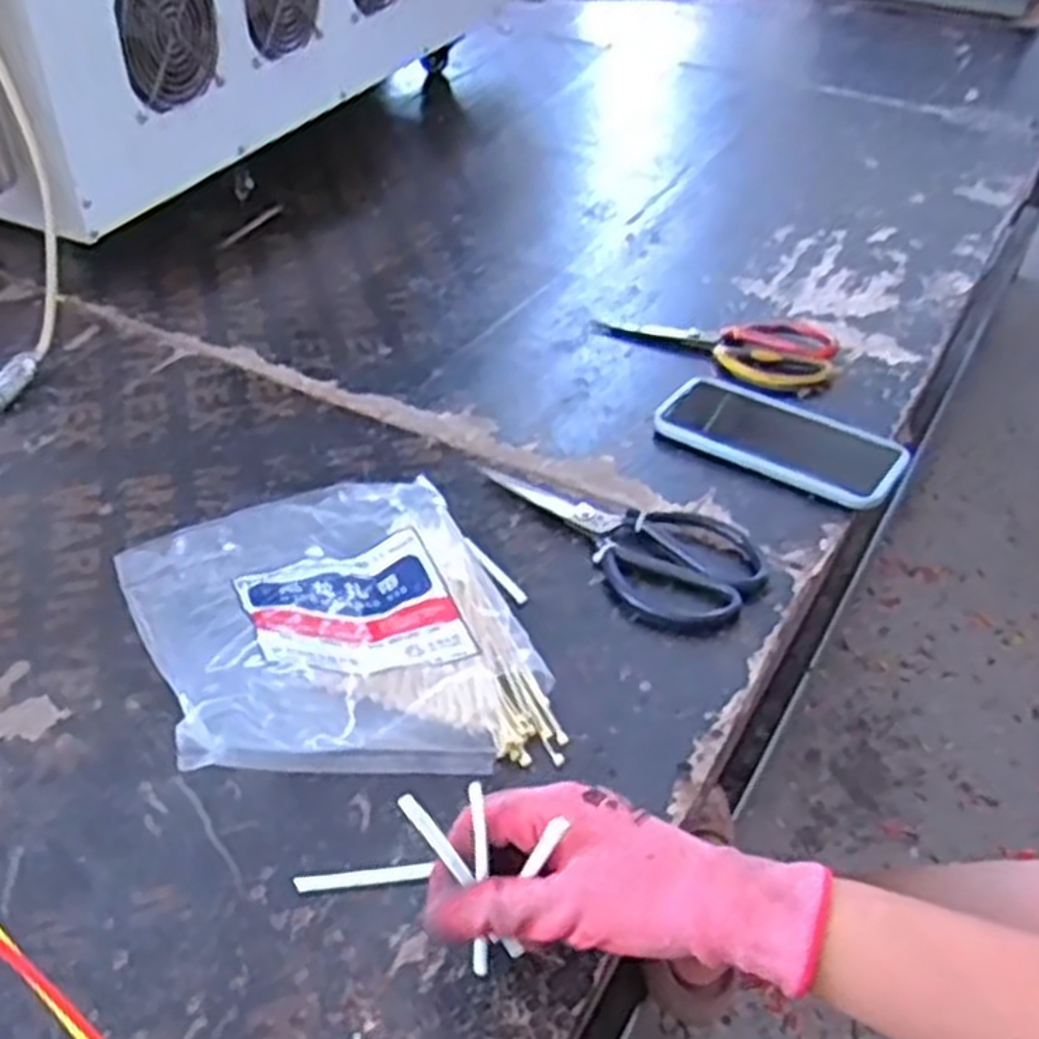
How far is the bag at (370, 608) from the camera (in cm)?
56.7
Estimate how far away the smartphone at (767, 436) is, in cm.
73.1
